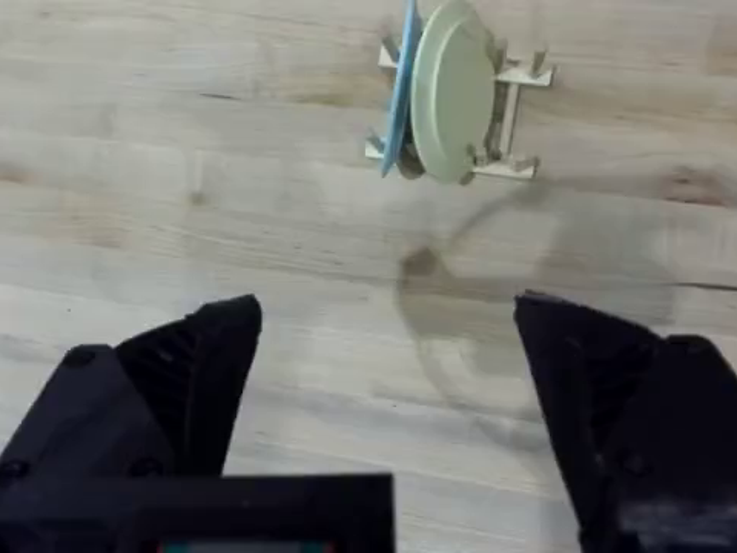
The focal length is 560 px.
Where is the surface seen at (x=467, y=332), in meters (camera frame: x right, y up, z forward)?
(0.077, -0.044, 0.437)

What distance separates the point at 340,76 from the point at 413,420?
27.9cm

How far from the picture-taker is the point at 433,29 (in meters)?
0.32

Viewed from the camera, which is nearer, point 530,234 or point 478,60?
point 478,60

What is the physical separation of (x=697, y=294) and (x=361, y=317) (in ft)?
0.82

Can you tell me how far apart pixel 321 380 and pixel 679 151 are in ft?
1.06

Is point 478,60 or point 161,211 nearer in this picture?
point 478,60

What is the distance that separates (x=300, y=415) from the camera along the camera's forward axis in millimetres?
469

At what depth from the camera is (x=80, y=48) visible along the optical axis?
18.91 inches

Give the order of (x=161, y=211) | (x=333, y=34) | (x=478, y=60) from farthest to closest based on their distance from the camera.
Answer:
(x=161, y=211) → (x=333, y=34) → (x=478, y=60)

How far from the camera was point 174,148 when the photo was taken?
1.547 feet

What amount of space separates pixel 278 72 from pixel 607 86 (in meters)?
0.25

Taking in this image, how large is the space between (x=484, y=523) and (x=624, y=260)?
0.761 ft

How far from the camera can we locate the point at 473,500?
17.56 inches

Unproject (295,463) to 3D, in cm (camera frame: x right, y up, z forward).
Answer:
(-6.1, -15.6, 47.3)

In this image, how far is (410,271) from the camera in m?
0.44

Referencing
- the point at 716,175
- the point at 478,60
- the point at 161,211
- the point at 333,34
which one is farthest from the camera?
the point at 161,211

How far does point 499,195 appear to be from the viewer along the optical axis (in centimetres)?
42.4

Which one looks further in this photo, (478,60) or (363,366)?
(363,366)

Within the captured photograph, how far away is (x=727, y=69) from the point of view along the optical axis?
0.39m

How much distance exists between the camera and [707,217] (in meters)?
0.40

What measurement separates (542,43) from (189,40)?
28.1cm

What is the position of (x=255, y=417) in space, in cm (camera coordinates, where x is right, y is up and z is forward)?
(-9.4, -11.8, 47.6)
